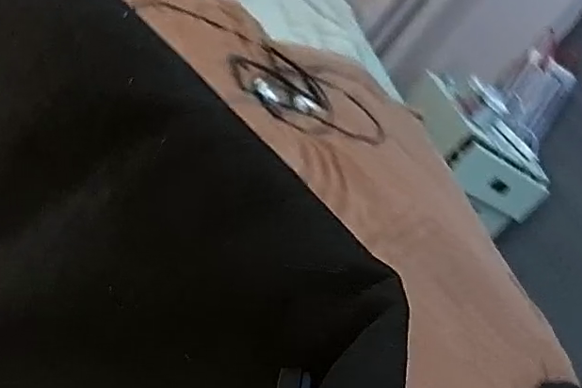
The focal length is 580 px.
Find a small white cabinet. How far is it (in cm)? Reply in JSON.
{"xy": [493, 165], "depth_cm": 170.5}
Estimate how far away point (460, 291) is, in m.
0.77
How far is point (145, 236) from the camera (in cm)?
13.3
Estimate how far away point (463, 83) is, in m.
1.91
